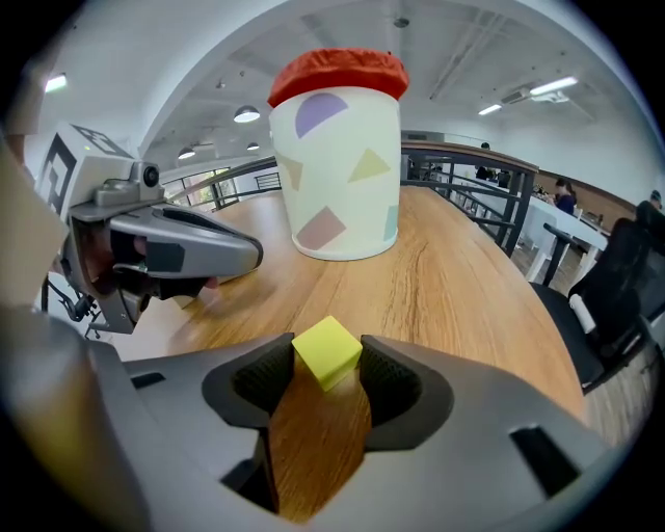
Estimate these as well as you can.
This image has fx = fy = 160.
Prompt: In this image, is the spot at pixel (212, 340) over 6 cm away from the camera? (Y/N)
Response: Y

Prompt: What is the depth value of the spot at pixel (403, 159)? Answer in a sentence.
Response: The camera's distance to the spot at pixel (403, 159) comes out to 578.3 cm.

Prompt: Is the spot at pixel (269, 154) nearer to the point the photo was taken from than the spot at pixel (366, 188)? (Y/N)
Response: N

Prompt: Which of the spot at pixel (218, 301) and the spot at pixel (328, 362) is at the front, depth-wise? Answer in a sentence.
Response: When the spot at pixel (218, 301) and the spot at pixel (328, 362) are compared by distance to the camera, the closer is the spot at pixel (328, 362).

Prompt: Guess how far the spot at pixel (376, 197) is from the lens. Answer in a sentence.
Response: The spot at pixel (376, 197) sits 16.7 cm from the camera.

Prompt: In three-dimensional space, how far apart are the spot at pixel (328, 362) and the spot at pixel (403, 159)? Reply in plain English.
Response: Straight-line distance, the spot at pixel (328, 362) to the spot at pixel (403, 159): 795.1 cm.

